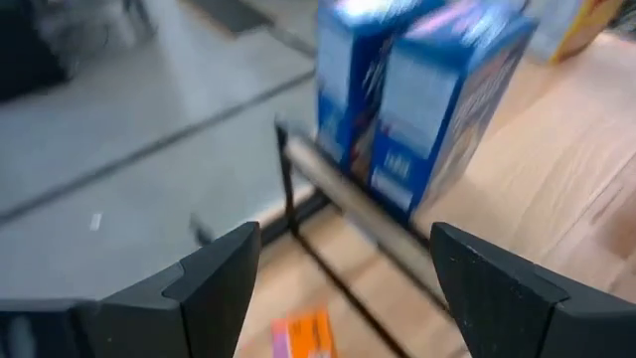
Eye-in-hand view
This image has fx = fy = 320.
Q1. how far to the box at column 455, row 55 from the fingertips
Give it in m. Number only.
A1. 0.091

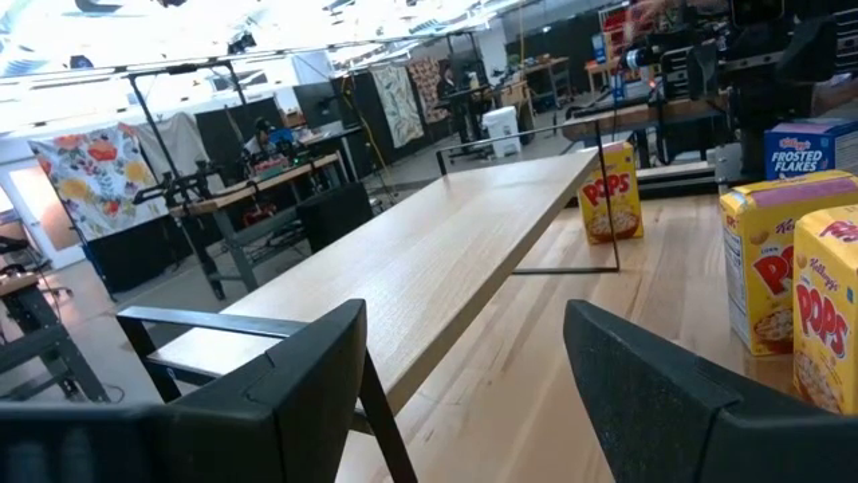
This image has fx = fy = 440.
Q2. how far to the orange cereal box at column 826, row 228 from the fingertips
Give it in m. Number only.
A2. 0.237

